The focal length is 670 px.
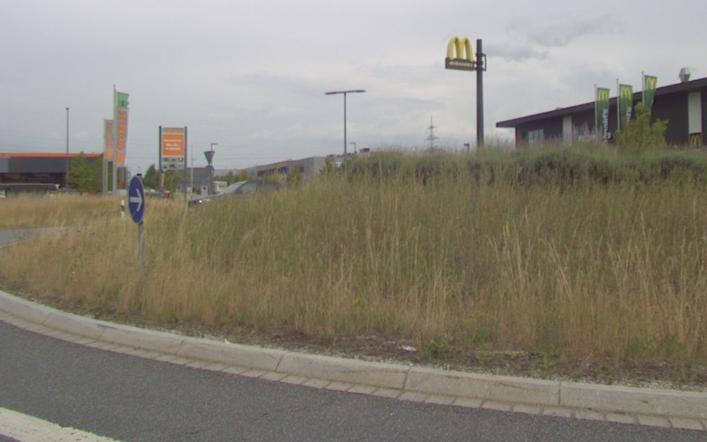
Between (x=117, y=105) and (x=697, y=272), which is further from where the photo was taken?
(x=117, y=105)

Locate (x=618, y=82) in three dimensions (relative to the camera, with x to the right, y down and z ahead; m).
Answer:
(21.89, -11.05, 53.54)

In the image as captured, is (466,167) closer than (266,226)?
No

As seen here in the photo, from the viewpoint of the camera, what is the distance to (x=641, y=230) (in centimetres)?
823

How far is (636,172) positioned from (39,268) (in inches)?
362

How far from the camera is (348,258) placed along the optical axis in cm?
873

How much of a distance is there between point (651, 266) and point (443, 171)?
644 centimetres

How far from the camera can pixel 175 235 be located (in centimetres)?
1187

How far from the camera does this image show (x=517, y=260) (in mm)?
7725

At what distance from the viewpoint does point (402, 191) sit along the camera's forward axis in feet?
39.7

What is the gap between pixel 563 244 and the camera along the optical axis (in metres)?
8.14

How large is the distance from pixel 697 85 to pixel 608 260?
4811 cm

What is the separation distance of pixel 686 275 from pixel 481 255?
2.32m

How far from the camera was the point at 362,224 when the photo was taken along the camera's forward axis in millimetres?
10360

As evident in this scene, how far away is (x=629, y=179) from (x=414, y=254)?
12.5ft

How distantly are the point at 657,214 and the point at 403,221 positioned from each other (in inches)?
140

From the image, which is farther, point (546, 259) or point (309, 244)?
point (309, 244)

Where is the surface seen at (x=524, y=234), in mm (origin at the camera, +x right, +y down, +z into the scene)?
(2295, 172, 8897)

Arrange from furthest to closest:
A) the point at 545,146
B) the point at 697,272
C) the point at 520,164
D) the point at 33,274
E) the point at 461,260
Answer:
1. the point at 545,146
2. the point at 520,164
3. the point at 33,274
4. the point at 461,260
5. the point at 697,272

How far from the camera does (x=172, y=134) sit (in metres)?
59.8

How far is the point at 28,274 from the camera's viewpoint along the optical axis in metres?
9.24

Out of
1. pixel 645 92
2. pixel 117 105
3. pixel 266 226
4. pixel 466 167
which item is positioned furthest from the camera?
pixel 117 105

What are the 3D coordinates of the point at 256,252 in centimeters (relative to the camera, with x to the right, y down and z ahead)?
(-135, 43, 959)
